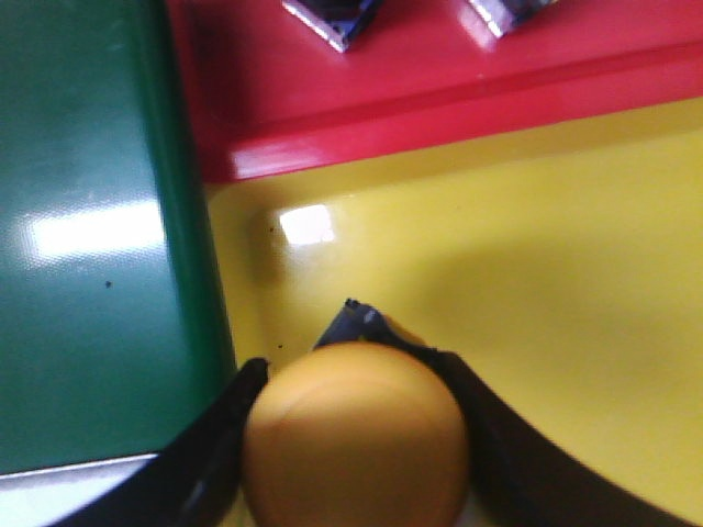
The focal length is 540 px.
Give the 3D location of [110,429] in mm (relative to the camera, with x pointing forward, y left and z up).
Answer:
(170, 74, -56)

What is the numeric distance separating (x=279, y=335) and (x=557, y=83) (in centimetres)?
14.5

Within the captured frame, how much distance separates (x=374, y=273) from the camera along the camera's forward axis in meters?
0.228

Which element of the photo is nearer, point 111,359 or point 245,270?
point 111,359

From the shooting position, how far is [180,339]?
0.166 meters

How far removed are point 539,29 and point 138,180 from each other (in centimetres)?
15.8

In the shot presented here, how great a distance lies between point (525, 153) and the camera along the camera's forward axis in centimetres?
21.2

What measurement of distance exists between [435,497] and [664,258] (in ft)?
0.599

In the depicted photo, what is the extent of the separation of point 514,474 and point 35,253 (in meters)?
0.154

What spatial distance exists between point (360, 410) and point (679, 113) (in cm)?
17.9

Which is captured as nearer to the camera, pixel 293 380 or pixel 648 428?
pixel 293 380

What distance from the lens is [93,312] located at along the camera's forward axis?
0.167 m

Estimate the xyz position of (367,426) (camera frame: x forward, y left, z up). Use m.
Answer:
(0.085, -0.003, -0.027)

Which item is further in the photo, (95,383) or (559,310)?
(559,310)

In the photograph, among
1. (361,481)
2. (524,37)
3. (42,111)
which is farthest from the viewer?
(524,37)

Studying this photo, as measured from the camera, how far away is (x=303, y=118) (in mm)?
215

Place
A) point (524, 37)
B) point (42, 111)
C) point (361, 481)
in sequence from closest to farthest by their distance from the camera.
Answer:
1. point (361, 481)
2. point (42, 111)
3. point (524, 37)

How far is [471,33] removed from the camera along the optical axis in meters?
0.212

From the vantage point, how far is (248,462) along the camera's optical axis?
84mm

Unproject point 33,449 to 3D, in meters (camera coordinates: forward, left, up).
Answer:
(0.172, 0.099, -0.063)

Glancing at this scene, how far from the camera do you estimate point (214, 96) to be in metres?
0.220

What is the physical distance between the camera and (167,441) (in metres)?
0.169

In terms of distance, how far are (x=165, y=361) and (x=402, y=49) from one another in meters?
0.146
